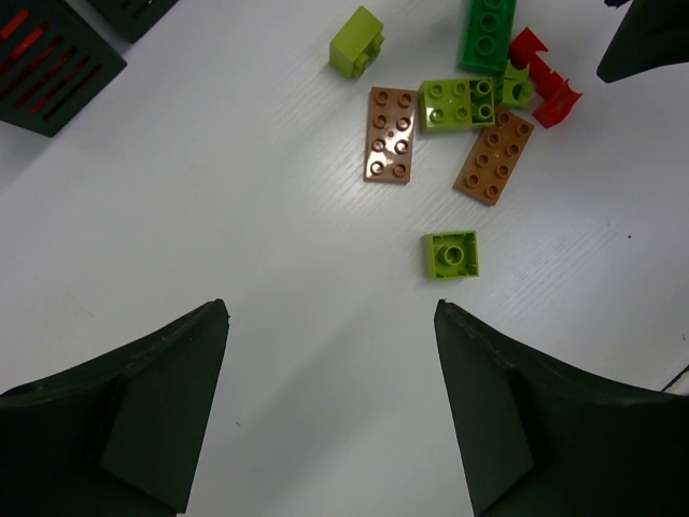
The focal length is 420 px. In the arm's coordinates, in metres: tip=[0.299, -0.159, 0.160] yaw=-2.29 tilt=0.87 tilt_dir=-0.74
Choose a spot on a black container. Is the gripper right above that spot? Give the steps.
Black container: pixel (48, 65)
Going straight down, the gripper lands at: (333, 284)
Gap right in the image: about -0.160 m
Gap up in the image: about 0.130 m
Image right, in the arm's axes = (cos(yaw), sin(yaw)) = (cos(-2.29), sin(-2.29)) = (-0.659, -0.752)
Image up, in the arm's axes = (-sin(yaw), cos(yaw)) = (0.752, -0.659)
Move = gap right * image right + gap up * image up = -0.160 * (-0.659, -0.752) + 0.130 * (0.752, -0.659) = (0.203, 0.035) m
Goal = tip + move = (0.299, -0.159) + (0.203, 0.035) = (0.502, -0.124) m
Length of the move = sqrt(0.203^2 + 0.035^2) = 0.206 m
Lined up (within 0.02 m)? 0.206 >= 0.02, so no
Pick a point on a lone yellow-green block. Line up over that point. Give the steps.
Lone yellow-green block: pixel (357, 42)
Going straight down, the gripper lands at: (333, 284)
Gap right in the image: about 0.017 m
Gap up in the image: about 0.156 m
Image right, in the arm's axes = (cos(yaw), sin(yaw)) = (cos(-2.29), sin(-2.29)) = (-0.659, -0.752)
Image up, in the arm's axes = (-sin(yaw), cos(yaw)) = (0.752, -0.659)
Move = gap right * image right + gap up * image up = 0.017 * (-0.659, -0.752) + 0.156 * (0.752, -0.659) = (0.106, -0.116) m
Goal = tip + move = (0.299, -0.159) + (0.106, -0.116) = (0.405, -0.275) m
Length of the move = sqrt(0.106^2 + (-0.116)^2) = 0.157 m
Lined up already (within 0.02 m)? 0.157 >= 0.02, so no
